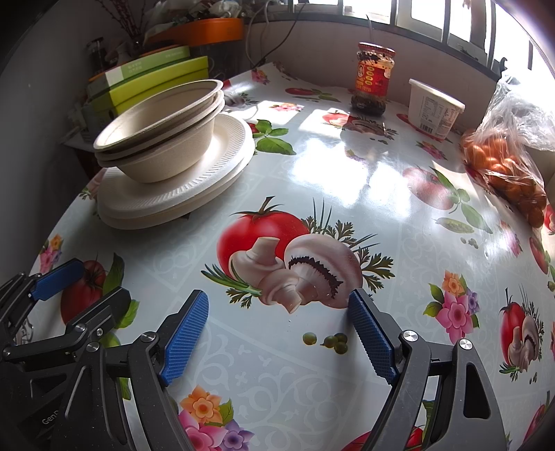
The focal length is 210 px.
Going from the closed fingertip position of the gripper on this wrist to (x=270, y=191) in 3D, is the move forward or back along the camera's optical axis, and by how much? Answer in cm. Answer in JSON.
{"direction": "forward", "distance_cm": 5.0}

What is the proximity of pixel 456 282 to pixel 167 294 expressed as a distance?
0.21m

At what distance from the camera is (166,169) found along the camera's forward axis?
15.3 cm

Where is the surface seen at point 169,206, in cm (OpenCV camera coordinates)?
(-7.9, -2.1, 14.0)

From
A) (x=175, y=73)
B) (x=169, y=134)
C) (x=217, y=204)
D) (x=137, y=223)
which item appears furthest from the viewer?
(x=175, y=73)

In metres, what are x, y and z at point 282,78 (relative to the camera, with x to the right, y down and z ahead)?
(0.013, -0.395, 0.431)

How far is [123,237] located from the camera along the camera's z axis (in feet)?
0.50

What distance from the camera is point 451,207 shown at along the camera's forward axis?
0.556 feet

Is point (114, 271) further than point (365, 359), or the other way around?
point (114, 271)

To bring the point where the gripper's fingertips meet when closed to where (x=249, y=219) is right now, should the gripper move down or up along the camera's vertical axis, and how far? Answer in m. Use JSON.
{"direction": "up", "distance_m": 0.049}

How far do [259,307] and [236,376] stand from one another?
43mm

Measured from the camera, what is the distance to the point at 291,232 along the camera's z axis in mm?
152

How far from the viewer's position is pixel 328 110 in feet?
1.02

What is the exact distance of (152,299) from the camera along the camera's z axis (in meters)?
0.12

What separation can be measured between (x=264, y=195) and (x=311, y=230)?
0.170 feet

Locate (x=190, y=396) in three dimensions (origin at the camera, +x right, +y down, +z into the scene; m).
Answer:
(-0.048, 0.088, 0.085)

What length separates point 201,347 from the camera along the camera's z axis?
0.340 feet

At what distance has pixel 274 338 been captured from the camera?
10.8cm

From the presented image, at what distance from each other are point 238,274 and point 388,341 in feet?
0.31

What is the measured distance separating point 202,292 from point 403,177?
0.22 m

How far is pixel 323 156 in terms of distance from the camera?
0.21 m

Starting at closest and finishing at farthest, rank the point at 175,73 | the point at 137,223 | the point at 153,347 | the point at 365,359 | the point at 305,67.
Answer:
the point at 153,347
the point at 365,359
the point at 137,223
the point at 175,73
the point at 305,67

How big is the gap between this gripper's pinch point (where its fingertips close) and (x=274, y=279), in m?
0.01

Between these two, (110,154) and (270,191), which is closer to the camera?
(110,154)

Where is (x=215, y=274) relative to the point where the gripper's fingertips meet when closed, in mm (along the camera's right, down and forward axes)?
(-41, -11, 3)

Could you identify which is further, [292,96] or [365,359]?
[292,96]

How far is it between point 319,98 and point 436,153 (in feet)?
0.82
